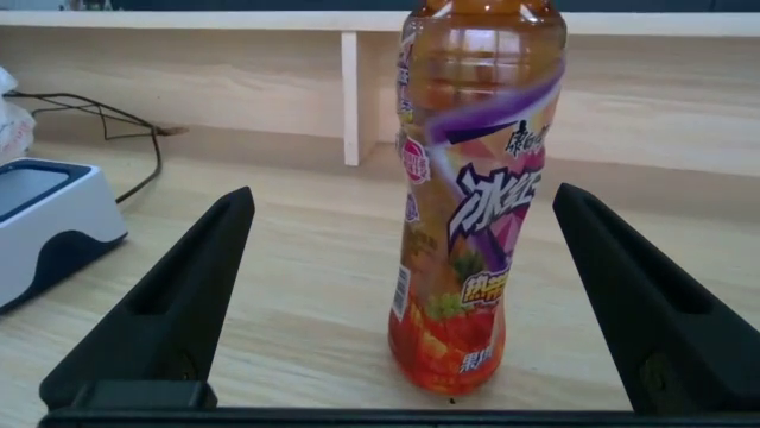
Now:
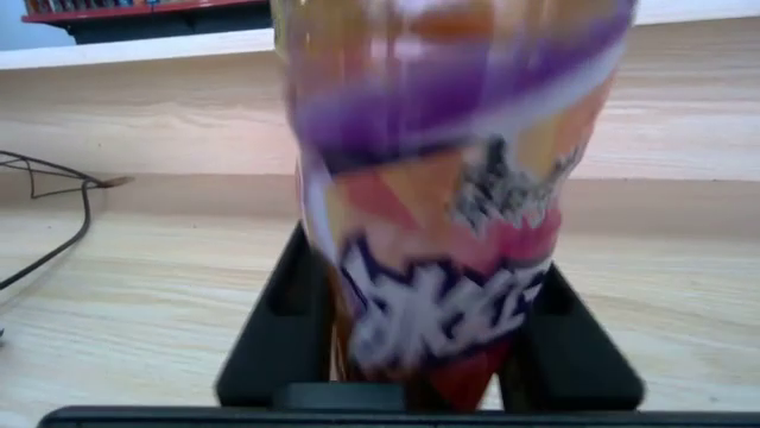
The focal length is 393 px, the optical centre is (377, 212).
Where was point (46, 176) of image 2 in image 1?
[114, 121]
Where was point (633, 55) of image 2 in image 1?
[630, 56]
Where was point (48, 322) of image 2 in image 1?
[154, 231]
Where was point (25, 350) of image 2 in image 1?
[144, 247]
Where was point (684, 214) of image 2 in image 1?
[653, 193]
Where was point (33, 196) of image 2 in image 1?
[106, 138]
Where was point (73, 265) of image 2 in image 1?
[158, 194]
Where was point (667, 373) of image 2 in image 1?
hidden
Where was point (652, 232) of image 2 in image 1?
[623, 204]
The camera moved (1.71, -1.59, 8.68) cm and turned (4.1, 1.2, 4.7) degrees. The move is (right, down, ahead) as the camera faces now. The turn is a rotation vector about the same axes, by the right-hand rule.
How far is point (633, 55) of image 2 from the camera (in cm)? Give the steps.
Same point in image 1: (630, 56)
Lens distortion: small
Corrected for the turn = (630, 56) rotated by (-4.1, -1.2, -4.7) degrees = (600, 71)
Disparity in x = 600 − 633 = -33 px
Pixels from centre = 600 − 377 = 223 px
Depth = (focal length × move right − pixels from centre × move ahead) ÷ disparity = (393 × 1.71 − 223 × 8.68) ÷ (-33) = (672.03 − 1935.64) ÷ (-33) = -1263.61 ÷ (-33) = 38.3 cm
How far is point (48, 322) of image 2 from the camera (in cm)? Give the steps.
Same point in image 1: (154, 231)
Lens distortion: small
Corrected for the turn = (154, 231) rotated by (-4.1, -1.2, -4.7) degrees = (145, 279)
Disparity in x = 145 − 48 = 97 px
Pixels from centre = 145 − 377 = -232 px
Depth = (focal length × move right − pixels from centre × move ahead) ÷ disparity = (393 × 1.71 − (-232) × 8.68) ÷ 97 = (672.03 − (-2013.76)) ÷ 97 = 2685.79 ÷ 97 = 27.7 cm
